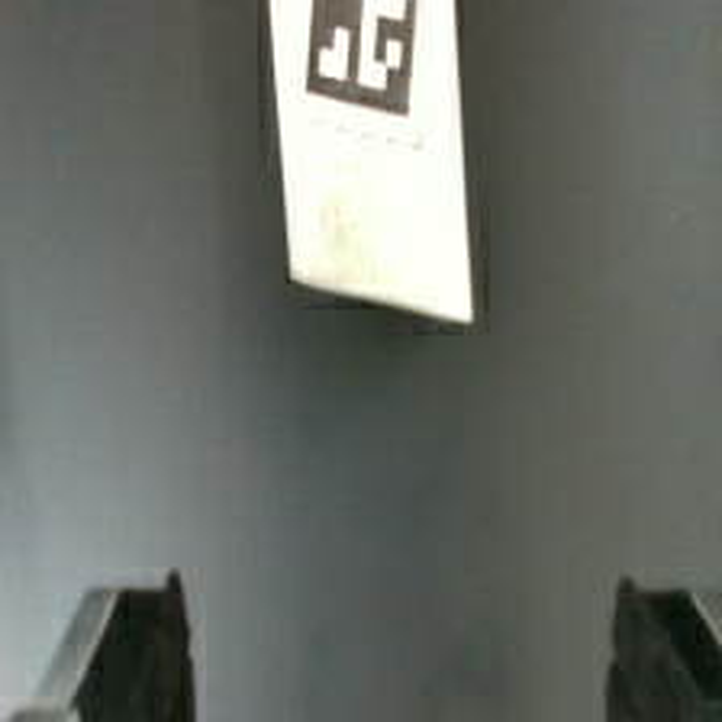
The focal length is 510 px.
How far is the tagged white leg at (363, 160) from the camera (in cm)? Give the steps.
True span ≈ 3.3 cm
Opposite edges: (284, 166), (458, 155)
Span in pixels = √((458 − 284)² + (166 − 155)²) = 174 px
Depth = focal length × true span ÷ span in pixels = 510 × 3.3 ÷ 174 = 9.7 cm
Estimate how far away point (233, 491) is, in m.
0.134
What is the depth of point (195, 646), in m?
0.135
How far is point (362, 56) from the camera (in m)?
0.096
